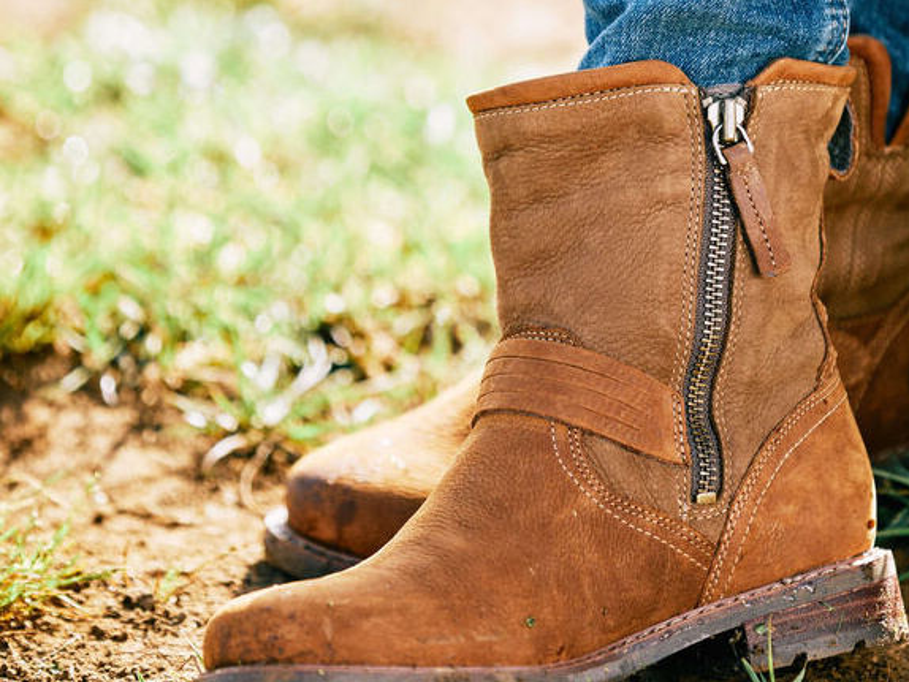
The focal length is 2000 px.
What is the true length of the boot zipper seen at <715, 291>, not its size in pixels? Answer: 14.8 cm
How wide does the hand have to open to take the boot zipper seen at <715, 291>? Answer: 1.0 cm
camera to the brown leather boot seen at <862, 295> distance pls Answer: 81.5 cm
